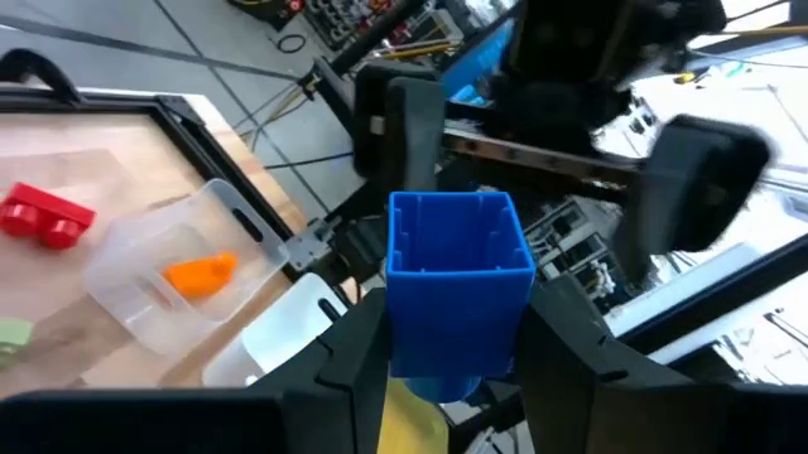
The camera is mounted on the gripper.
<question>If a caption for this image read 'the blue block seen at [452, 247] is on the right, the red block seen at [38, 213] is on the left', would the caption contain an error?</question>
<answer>No.</answer>
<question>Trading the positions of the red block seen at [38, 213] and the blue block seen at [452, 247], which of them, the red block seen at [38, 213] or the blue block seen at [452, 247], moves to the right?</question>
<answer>The red block.</answer>
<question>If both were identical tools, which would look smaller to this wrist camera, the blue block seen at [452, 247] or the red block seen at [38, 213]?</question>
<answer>The red block.</answer>
